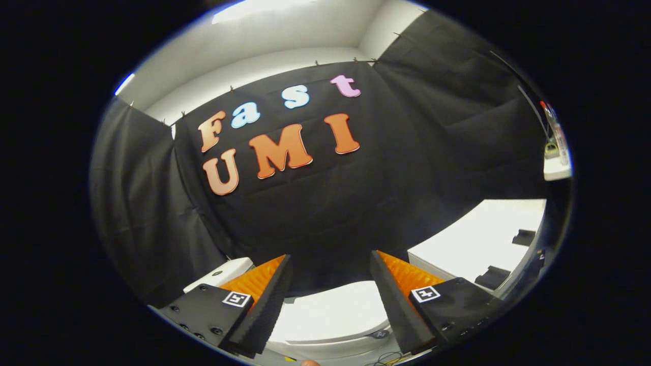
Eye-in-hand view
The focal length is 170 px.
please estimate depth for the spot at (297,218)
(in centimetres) Depth: 113 centimetres.
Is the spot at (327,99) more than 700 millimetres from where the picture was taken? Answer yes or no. yes
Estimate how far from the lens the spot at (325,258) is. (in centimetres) I'd say 115 centimetres.
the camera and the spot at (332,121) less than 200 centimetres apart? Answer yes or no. yes
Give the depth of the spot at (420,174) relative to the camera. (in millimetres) About 1174 millimetres.
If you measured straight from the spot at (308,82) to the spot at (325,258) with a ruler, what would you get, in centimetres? It comes to 164 centimetres.
